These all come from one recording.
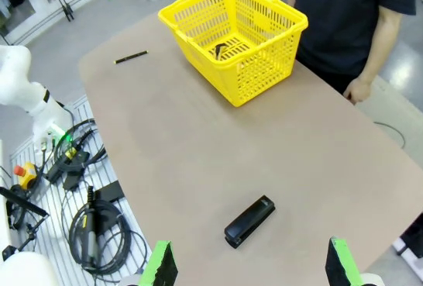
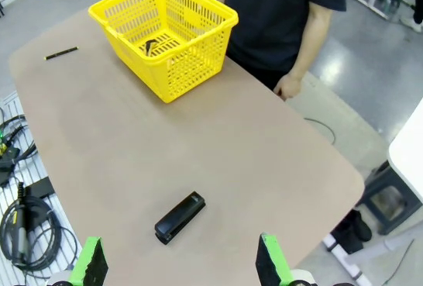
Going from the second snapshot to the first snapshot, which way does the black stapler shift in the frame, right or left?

Right

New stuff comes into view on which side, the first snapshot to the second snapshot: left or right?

Right

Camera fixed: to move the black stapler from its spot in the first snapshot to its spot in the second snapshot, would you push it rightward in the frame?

No

